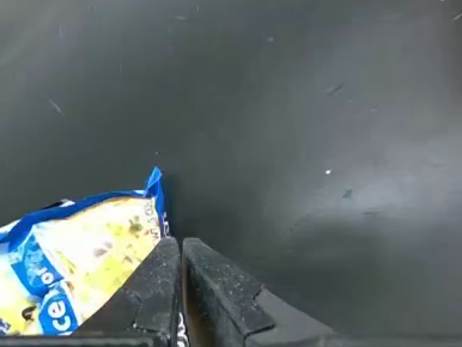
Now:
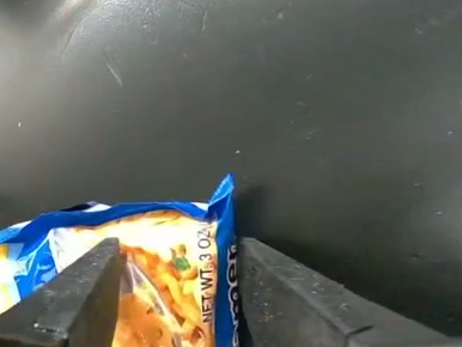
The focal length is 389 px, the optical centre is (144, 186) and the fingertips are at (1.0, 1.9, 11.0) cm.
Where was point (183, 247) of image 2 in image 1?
[137, 217]
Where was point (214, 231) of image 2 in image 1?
[154, 203]
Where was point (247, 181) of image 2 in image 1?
[165, 171]
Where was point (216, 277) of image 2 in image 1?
[159, 231]
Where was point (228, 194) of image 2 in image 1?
[158, 180]
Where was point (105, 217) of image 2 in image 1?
[75, 208]
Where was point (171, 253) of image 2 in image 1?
[129, 222]
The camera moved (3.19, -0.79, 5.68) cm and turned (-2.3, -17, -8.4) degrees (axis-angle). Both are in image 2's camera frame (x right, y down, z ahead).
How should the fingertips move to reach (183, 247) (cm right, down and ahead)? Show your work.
Match in image 1: (137, 217)
Lens distortion: small
With the camera's turn undone = (137, 217) rotated by (2.3, 17, 8.4) degrees = (251, 209)
Shift in x = 251 - 183 = 68 px
Pixels from centre = 251 - 144 = 107 px
Depth = (focal length · move right - pixels from centre · move ahead) / shift = (389 · 3.19 - 107 · 5.68) / 68 = (1240.91 - 607.76) / 68 = 633.15 / 68 = 9.3 cm
Right of the camera = (x - centre x) · depth / focal length = (183 - 144) · 9.3 / 389 = 0.9 cm
Down from the camera = (y - centre y) · depth / focal length = (247 - 186) · 9.3 / 389 = 1.5 cm
From the fingertips = (right, down, depth) - fingertips = (0.9, 1.5, 9.3) - (1.0, 1.9, 11.0) = (-0.1, -0.4, -1.7) cm
Would the fingertips close on that exact spot? yes
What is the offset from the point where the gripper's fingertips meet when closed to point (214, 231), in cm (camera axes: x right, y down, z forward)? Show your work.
Match in image 1: (154, 203)
Lens distortion: small
With the camera's turn undone = (154, 203) rotated by (2.3, 17, 8.4) degrees = (272, 198)
Shift in x = 272 - 214 = 58 px
Pixels from centre = 272 - 144 = 128 px
Depth = (focal length · move right - pixels from centre · move ahead) / shift = (389 · 3.19 - 128 · 5.68) / 58 = (1240.91 - 727.04) / 58 = 513.87 / 58 = 8.9 cm
Right of the camera = (x - centre x) · depth / focal length = (214 - 144) · 8.9 / 389 = 1.6 cm
Down from the camera = (y - centre y) · depth / focal length = (231 - 186) · 8.9 / 389 = 1.0 cm
From the fingertips = (right, down, depth) - fingertips = (1.6, 1.0, 8.9) - (1.0, 1.9, 11.0) = (0.6, -0.9, -2.1) cm
Would the fingertips close on that exact spot? maybe
